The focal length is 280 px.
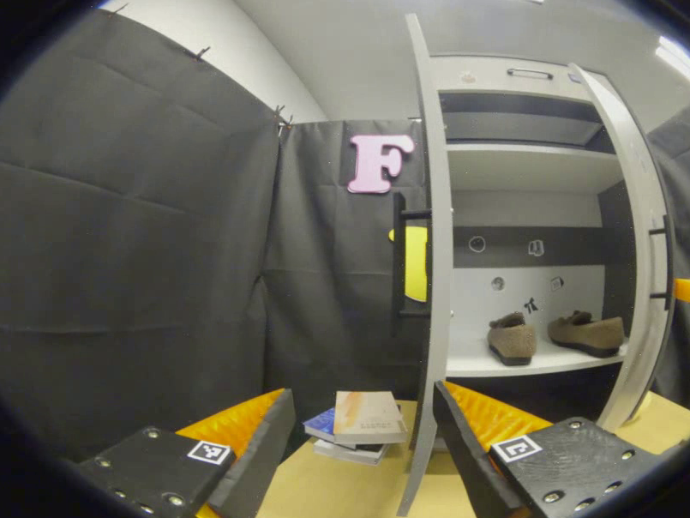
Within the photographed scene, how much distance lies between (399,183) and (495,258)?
0.645 metres

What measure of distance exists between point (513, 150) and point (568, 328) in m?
0.455

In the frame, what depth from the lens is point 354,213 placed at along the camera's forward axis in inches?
45.49

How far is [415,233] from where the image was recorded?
107.7 cm

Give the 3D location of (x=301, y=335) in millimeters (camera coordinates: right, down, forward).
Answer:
(-182, 360, 1080)

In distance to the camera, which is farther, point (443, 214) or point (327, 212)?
point (327, 212)

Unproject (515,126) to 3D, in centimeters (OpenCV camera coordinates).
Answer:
(45.9, -40.6, 55.1)

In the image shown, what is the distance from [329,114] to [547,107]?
2.933 meters

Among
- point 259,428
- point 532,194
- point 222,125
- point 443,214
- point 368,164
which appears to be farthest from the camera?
point 368,164

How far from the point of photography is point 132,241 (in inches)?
24.22

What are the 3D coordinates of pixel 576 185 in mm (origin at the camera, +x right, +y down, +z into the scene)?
(641, -228, 529)

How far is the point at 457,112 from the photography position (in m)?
0.551

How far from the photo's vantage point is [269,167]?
116.9cm

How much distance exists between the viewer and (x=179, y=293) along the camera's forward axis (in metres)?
0.764

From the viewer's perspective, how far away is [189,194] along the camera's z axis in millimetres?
805

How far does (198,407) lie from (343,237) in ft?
3.155

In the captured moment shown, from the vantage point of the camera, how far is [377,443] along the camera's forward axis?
61.3 centimetres

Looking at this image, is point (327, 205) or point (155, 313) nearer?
point (155, 313)

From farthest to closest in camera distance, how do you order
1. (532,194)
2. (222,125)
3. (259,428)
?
(222,125), (532,194), (259,428)

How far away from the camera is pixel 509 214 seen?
67.2 cm

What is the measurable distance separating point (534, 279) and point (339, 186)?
2.930 ft

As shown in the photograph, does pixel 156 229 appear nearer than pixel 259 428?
No

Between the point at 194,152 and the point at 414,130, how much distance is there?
1.004m
